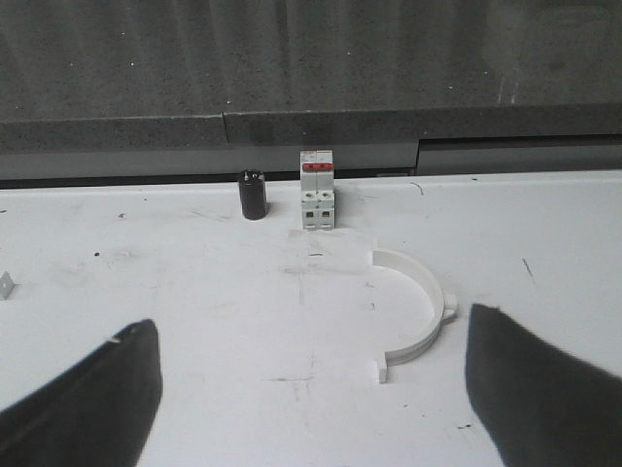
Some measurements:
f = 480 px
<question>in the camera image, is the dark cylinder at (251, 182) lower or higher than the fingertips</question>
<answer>higher</answer>
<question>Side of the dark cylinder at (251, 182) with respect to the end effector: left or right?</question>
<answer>left</answer>
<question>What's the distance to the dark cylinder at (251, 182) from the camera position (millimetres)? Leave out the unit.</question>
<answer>512</answer>
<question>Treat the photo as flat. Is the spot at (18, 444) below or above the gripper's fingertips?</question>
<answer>below</answer>
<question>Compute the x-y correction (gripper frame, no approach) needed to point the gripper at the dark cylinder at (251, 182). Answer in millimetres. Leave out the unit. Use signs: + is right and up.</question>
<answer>(-67, -69)</answer>
